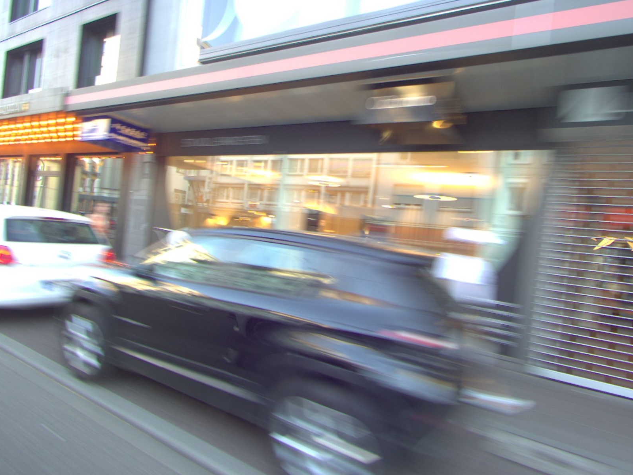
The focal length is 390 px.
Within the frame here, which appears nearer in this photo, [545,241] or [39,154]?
[545,241]

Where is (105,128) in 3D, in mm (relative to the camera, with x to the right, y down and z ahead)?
(-4442, -2205, 8256)

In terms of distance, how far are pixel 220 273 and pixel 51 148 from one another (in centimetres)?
1250

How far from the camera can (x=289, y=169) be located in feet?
25.2

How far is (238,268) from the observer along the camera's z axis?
274 cm

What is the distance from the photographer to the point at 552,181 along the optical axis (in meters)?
5.16

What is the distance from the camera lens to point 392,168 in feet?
26.2

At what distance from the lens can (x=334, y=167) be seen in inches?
339

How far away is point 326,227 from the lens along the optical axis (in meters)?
17.4

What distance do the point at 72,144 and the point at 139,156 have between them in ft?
11.3

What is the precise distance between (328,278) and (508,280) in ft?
12.8

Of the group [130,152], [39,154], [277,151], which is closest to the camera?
[277,151]

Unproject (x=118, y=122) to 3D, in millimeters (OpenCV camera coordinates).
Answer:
(-4224, -2353, 8398)

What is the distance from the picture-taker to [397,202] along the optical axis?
38.6 ft

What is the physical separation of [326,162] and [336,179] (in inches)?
94.9

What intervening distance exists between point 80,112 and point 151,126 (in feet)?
4.53

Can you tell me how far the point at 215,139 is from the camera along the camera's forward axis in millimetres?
8544

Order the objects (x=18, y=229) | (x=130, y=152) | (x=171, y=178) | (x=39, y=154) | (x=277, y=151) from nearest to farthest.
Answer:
1. (x=18, y=229)
2. (x=277, y=151)
3. (x=130, y=152)
4. (x=171, y=178)
5. (x=39, y=154)

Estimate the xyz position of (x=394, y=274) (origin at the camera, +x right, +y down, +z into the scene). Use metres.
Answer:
(0.47, 0.22, 2.35)

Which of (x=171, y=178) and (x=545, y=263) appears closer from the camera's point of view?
(x=545, y=263)

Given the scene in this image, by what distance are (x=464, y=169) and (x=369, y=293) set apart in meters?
5.79

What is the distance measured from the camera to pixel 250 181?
1282 centimetres
